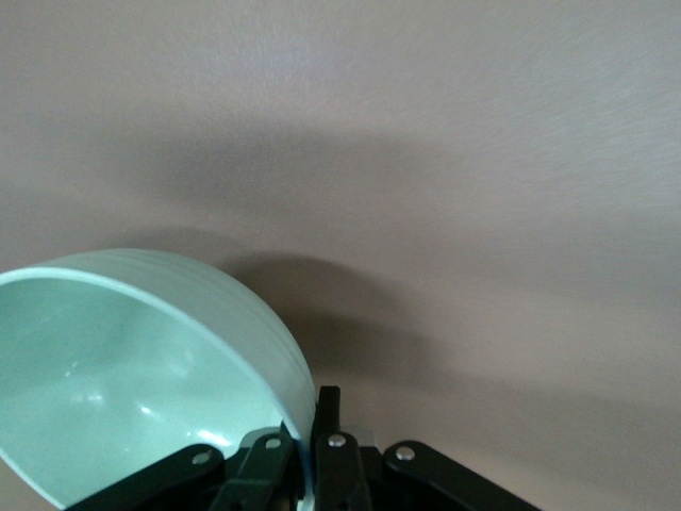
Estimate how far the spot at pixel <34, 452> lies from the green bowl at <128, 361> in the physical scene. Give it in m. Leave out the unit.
0.043

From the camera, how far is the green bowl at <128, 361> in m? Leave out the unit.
0.175

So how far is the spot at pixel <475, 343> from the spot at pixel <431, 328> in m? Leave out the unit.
0.020

